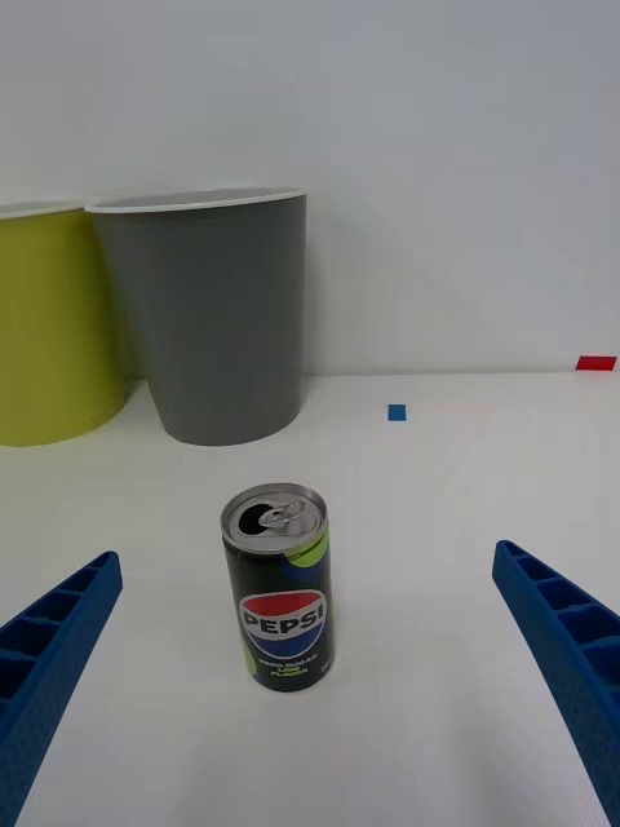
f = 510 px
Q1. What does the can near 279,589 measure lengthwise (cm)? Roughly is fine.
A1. 11 cm

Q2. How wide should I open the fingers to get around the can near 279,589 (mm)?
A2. 49 mm

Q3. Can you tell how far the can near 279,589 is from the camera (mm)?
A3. 236 mm

